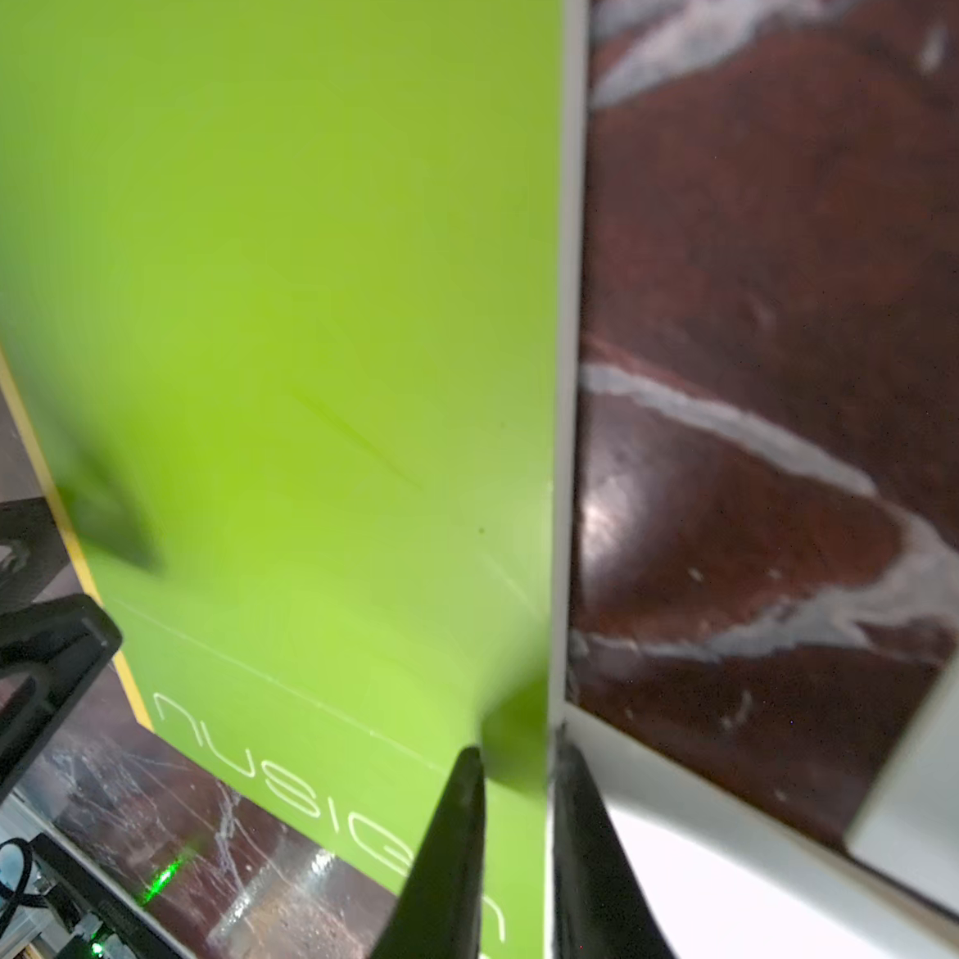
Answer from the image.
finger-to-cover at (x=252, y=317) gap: 0.084 meters
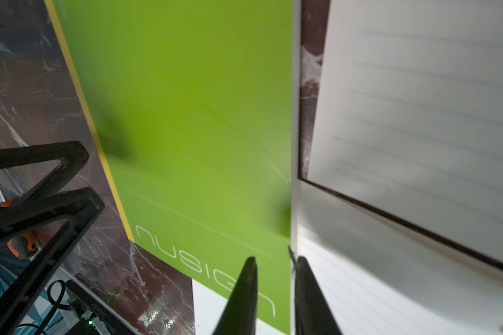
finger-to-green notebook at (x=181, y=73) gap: 0.088 meters
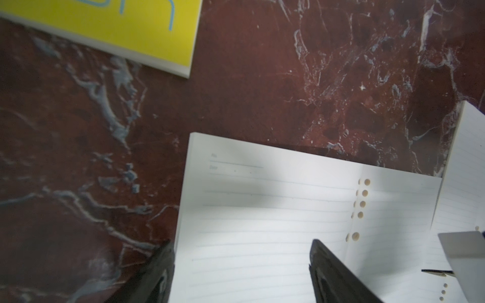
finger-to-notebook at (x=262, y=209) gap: 0.029 meters
